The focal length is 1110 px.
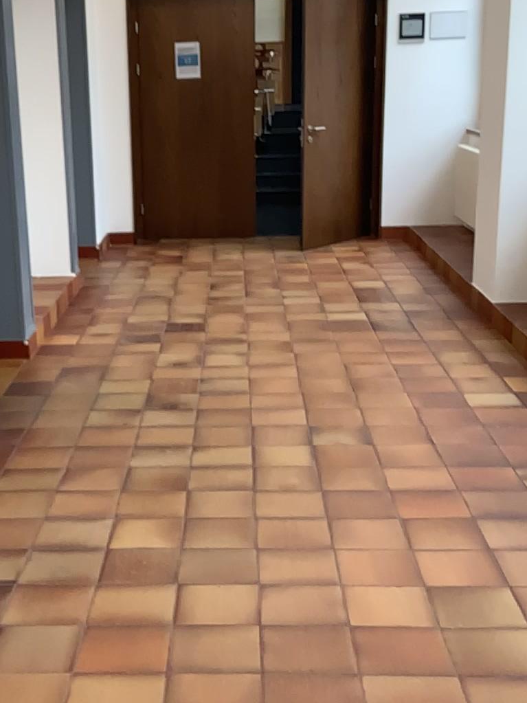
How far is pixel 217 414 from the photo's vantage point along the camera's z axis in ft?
15.8

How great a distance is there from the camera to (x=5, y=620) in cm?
308

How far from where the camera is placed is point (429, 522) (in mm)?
3733

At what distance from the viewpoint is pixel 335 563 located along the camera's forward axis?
11.3 feet

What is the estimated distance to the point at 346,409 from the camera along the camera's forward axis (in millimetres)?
4868

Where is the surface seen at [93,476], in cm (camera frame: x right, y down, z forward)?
(-64, 47, 415)

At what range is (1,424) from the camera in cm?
470

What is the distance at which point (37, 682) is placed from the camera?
277 centimetres

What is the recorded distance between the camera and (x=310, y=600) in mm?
3209

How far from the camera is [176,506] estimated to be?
387cm
